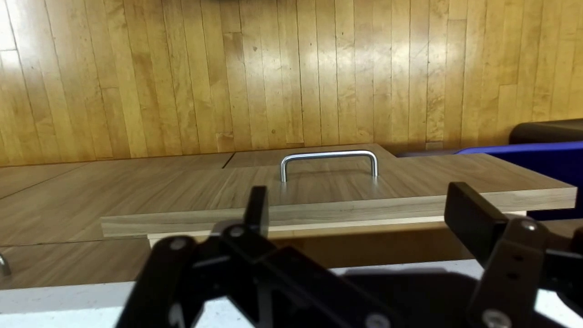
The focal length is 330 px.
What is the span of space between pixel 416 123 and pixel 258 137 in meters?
0.513

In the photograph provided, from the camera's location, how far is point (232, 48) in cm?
102.9

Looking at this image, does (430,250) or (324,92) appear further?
(324,92)

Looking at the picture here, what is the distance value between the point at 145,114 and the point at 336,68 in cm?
62.2

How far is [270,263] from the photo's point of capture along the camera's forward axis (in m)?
0.093

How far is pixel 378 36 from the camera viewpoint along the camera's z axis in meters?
1.025

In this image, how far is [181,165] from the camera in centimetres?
89.4

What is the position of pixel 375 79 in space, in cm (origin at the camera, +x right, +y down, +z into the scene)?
(25.9, -26.8, 105.4)

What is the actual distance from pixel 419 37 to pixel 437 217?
0.885m

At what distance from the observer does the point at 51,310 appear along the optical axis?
0.265 metres

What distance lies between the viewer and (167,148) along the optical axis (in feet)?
3.573

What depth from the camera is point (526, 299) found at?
7.8cm

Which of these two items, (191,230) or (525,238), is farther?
(191,230)

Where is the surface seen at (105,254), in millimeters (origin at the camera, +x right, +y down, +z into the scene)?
(-237, 114, 421)

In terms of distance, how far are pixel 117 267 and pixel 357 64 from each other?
88.4 cm

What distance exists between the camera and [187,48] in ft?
3.372

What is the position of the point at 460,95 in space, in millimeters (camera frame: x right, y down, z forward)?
(532, -219, 1068)

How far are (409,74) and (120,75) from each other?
0.907 meters

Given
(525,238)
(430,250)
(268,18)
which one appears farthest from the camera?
(268,18)

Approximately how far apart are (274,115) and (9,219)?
0.705m

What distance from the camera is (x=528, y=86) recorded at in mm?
1060

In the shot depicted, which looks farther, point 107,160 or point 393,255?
point 107,160

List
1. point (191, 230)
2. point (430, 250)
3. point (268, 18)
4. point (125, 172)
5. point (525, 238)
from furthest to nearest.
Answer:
point (268, 18) > point (125, 172) > point (430, 250) > point (191, 230) > point (525, 238)
